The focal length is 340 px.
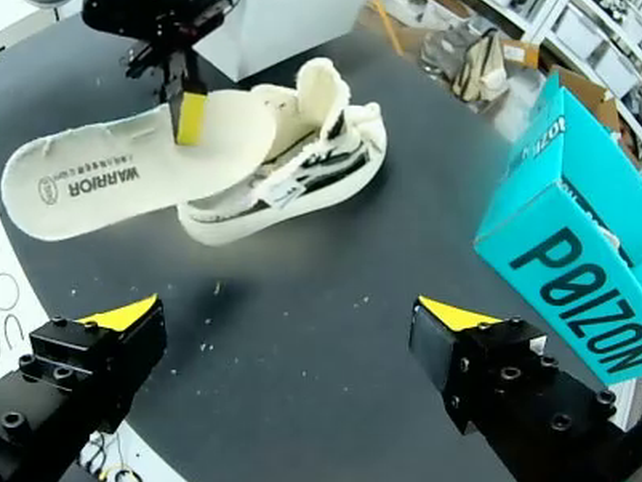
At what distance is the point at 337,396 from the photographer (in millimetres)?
297

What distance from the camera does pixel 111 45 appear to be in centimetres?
39.5

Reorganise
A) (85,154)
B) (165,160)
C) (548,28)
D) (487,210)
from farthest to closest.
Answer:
(548,28)
(487,210)
(165,160)
(85,154)

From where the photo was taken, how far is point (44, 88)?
330mm

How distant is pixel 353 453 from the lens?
10.87 inches

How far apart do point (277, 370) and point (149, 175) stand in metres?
0.20

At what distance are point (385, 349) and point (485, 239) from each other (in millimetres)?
189

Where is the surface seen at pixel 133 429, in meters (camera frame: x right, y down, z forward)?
(-0.158, 0.177, 0.234)

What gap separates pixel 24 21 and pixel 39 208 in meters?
1.03

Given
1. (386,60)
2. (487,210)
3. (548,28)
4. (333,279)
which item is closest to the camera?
(333,279)

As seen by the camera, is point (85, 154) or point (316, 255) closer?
point (85, 154)

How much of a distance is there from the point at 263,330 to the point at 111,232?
7.12 inches

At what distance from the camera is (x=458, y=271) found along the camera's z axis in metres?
0.39

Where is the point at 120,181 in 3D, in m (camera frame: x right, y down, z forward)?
(-0.132, -0.035, 0.193)

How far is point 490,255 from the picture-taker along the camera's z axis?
1.311 feet

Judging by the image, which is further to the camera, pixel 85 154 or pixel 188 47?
pixel 188 47

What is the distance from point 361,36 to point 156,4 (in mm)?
485

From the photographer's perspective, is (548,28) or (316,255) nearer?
(316,255)

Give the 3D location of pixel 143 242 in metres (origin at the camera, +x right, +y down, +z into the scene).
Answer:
(-0.175, 0.006, 0.303)

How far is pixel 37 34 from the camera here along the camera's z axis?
36.3cm

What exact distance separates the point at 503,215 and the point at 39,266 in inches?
20.61

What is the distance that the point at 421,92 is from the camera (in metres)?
0.53

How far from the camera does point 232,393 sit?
27.4 centimetres
